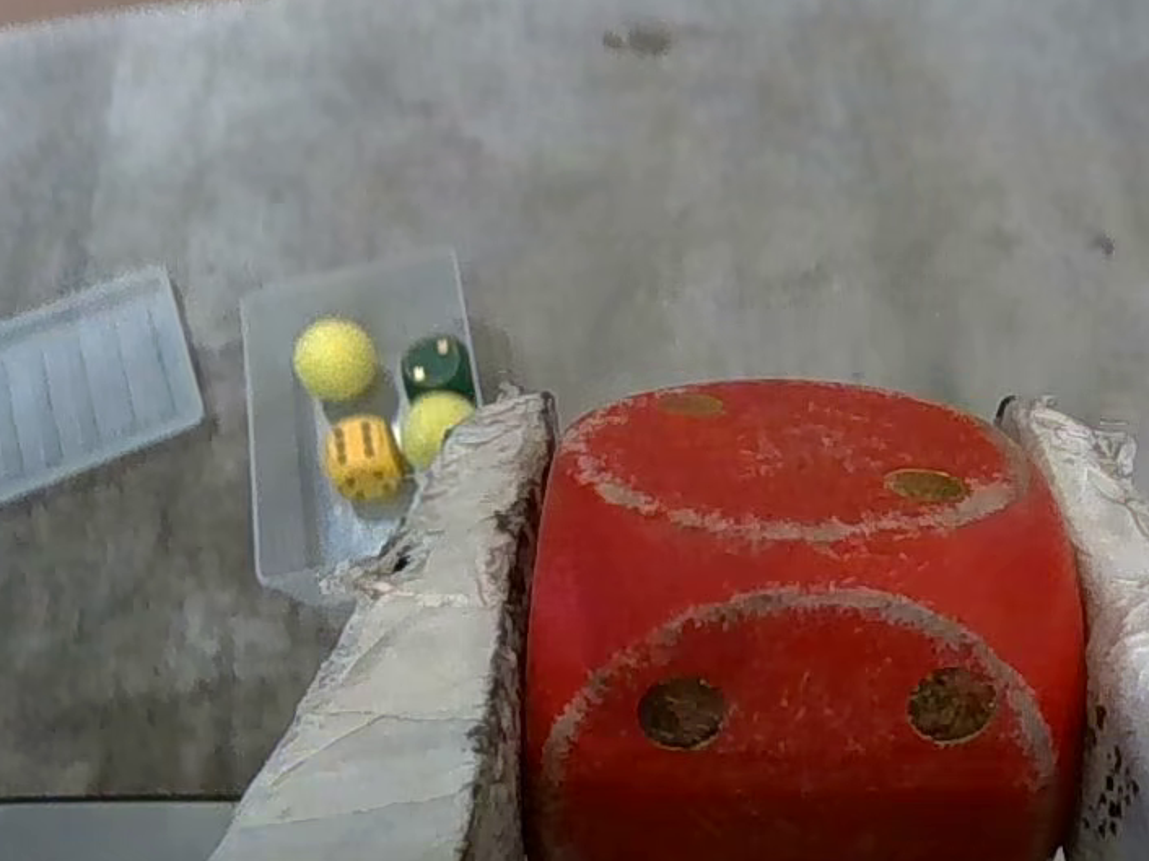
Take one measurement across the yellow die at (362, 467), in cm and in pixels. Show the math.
Real size ≈ 6.6 cm
Opposite edges: (350, 417), (371, 500)
Apparent size = √((371 − 350)² + (500 − 417)²) = 86 px
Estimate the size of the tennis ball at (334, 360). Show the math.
Real size ≈ 6.7 cm
Opposite edges: (293, 360), (376, 360)
Apparent size = 376 − 293 = 83 px
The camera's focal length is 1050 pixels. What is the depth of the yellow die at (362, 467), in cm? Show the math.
Depth = focal length × real size / apparent size = 1050 × 6.6 / 86 = 80.6 cm
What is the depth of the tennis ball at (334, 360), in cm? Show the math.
Depth = focal length × real size / apparent size = 1050 × 6.7 / 83 = 84.8 cm
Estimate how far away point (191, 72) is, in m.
1.090
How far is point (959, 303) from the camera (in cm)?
89.9
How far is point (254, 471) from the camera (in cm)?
85.4
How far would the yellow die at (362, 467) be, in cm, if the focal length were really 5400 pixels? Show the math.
Depth = focal length × real size / apparent size = 5400 × 6.6 / 86 = 414.4 cm
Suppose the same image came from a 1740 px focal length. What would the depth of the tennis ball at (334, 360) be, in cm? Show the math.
Depth = focal length × real size / apparent size = 1740 × 6.7 / 83 = 140.5 cm
